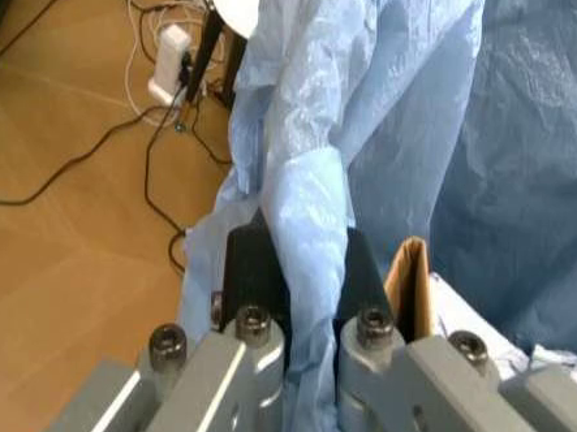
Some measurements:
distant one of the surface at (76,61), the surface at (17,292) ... surface at (76,61)
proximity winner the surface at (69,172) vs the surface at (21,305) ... surface at (21,305)
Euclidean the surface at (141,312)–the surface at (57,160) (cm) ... 37.9
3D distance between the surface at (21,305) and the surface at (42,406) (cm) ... 17.1
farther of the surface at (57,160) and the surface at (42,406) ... surface at (57,160)
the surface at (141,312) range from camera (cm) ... 92.4
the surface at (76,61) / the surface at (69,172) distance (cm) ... 32.9
